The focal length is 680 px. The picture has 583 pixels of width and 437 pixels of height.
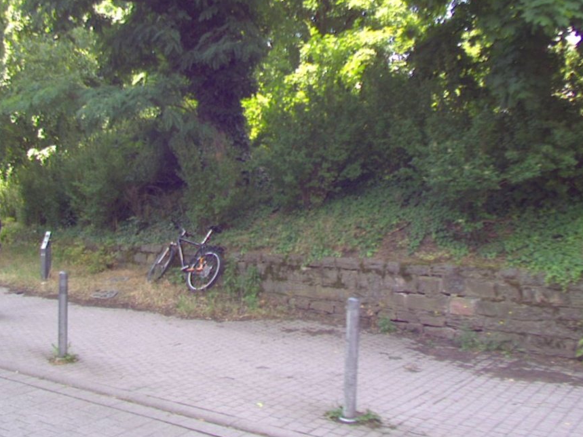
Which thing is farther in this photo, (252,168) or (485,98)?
(252,168)

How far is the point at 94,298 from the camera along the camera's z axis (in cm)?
975

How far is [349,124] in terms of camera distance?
10.8m

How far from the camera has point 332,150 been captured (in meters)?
9.68

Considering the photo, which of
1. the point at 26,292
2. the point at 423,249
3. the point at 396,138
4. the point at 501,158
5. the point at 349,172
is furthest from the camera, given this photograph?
the point at 26,292

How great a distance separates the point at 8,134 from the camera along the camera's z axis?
15835mm

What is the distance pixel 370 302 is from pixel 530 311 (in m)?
1.78

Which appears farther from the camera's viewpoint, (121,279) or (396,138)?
(121,279)

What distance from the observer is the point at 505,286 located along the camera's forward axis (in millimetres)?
6769

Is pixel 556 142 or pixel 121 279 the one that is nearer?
pixel 556 142

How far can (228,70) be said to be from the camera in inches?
442

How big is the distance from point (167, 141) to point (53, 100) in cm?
342

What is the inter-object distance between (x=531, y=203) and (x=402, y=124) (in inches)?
85.6

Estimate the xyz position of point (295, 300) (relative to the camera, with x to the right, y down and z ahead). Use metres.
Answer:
(0.03, 1.00, 8.59)

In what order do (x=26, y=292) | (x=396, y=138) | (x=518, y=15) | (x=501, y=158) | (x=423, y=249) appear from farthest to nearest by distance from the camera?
(x=26, y=292)
(x=396, y=138)
(x=423, y=249)
(x=501, y=158)
(x=518, y=15)

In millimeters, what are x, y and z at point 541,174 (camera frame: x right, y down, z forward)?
(2331, -408, 6681)

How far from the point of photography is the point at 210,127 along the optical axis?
35.1ft

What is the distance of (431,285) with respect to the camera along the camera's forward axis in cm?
734

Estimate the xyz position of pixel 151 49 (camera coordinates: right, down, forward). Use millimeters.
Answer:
(-2319, -2711, 10879)

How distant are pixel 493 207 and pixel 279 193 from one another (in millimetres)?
4300

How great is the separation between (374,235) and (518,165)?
184cm

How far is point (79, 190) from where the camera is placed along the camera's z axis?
1418 cm

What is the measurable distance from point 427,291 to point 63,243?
926 centimetres
